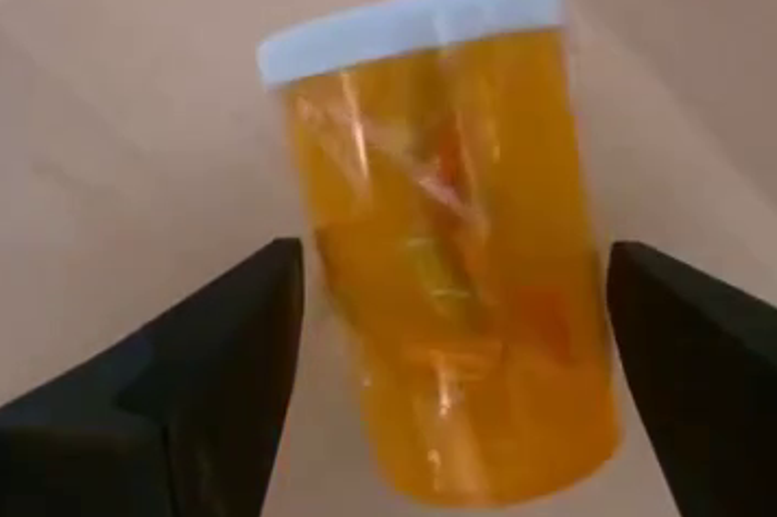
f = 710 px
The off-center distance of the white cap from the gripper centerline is 1cm left.
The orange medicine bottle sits 2cm from the gripper's fingertips.
